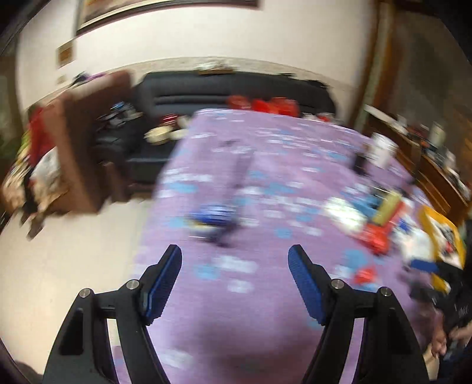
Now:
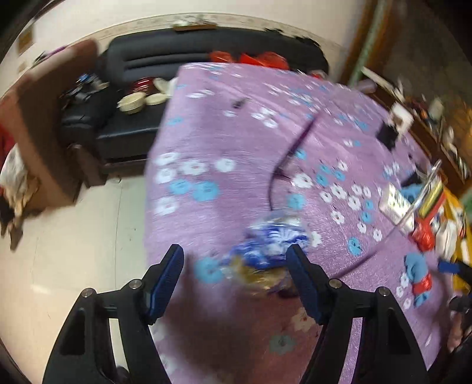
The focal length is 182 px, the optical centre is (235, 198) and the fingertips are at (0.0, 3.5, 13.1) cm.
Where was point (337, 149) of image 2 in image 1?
[295, 173]
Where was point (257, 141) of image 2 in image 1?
[228, 167]
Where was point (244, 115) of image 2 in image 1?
[226, 151]
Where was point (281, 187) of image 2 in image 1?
[237, 198]
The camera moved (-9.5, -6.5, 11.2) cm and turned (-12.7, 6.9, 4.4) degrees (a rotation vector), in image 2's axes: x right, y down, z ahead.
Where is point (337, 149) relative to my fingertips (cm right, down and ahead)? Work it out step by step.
Same point in image 1: (295, 173)
Lens distortion: too large to triangulate
Depth by eye ≈ 26.6 cm
Right of the camera ≈ 17.4 cm
Down from the camera ≈ -8.4 cm
Offset = (right, down, depth) − fingertips = (17.4, -8.4, 26.6) − (0.0, 3.5, 13.1) = (17.4, -11.9, 13.5) cm
Would closing now pinch that exact spot? no
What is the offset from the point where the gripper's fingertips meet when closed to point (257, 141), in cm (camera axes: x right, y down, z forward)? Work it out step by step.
Same point in image 1: (228, 167)
Lens distortion: small
With the camera's turn undone = (228, 167) rotated by (12.7, -6.9, -4.4) degrees = (200, 124)
Disparity in x = 200 − 257 = -57 px
Pixels from centre = 200 − 235 = -35 px
Depth = (focal length × move right − pixels from centre × move ahead) / disparity = (182 × (-9.5) − (-35) × 11.2) / (-57) = (-1729 − (-392)) / (-57) = -1337 / (-57) = 23.5 cm
Right of the camera ≈ 3.0 cm
Down from the camera ≈ -7.7 cm
Offset = (right, down, depth) − fingertips = (3.0, -7.7, 23.5) − (0.0, 3.5, 13.1) = (3.0, -11.2, 10.4) cm
Would closing now pinch that exact spot? no
